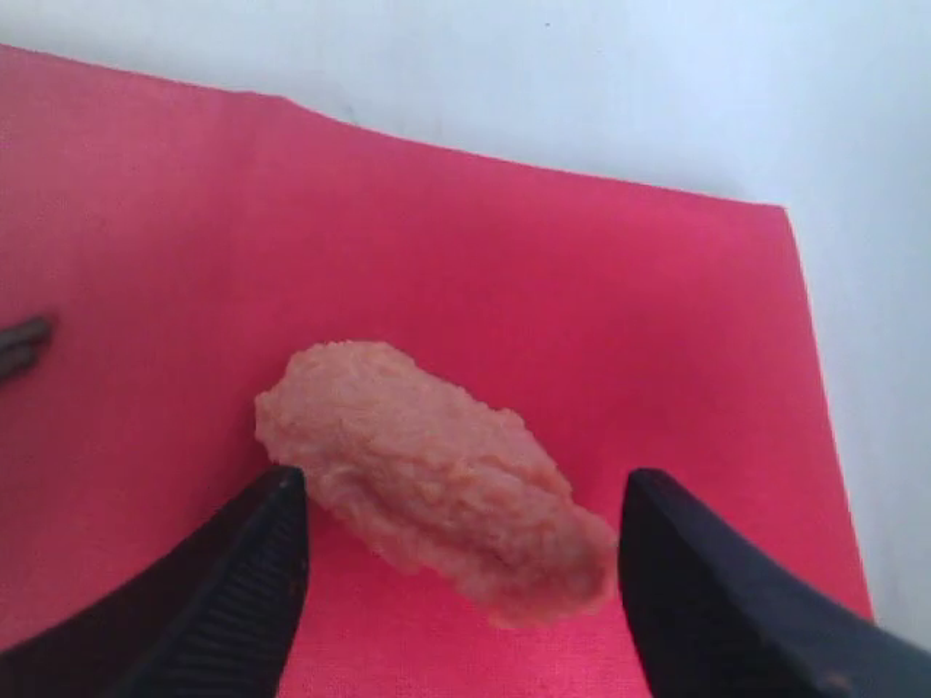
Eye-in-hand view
Are my finger tips less than 2 cm off from the sausage?
Answer: yes
